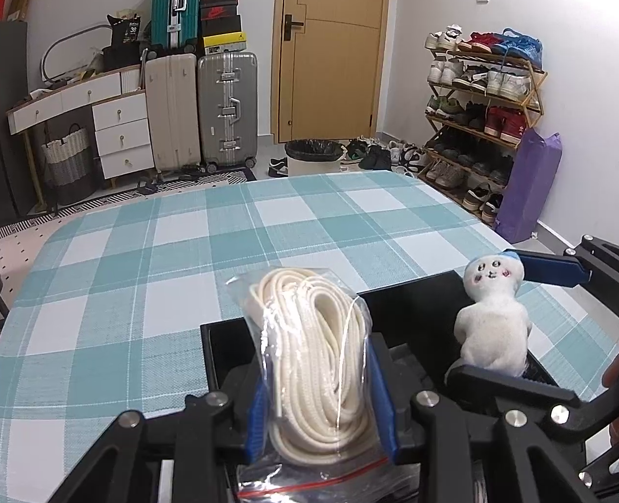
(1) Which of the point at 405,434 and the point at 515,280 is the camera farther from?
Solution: The point at 515,280.
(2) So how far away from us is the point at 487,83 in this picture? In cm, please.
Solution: About 109 centimetres.
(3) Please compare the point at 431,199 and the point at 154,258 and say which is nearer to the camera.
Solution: The point at 154,258.
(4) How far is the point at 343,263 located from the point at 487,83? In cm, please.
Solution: About 139 centimetres.
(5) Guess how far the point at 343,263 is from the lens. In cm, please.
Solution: About 32 centimetres.
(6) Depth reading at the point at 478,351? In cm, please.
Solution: About 10 centimetres.
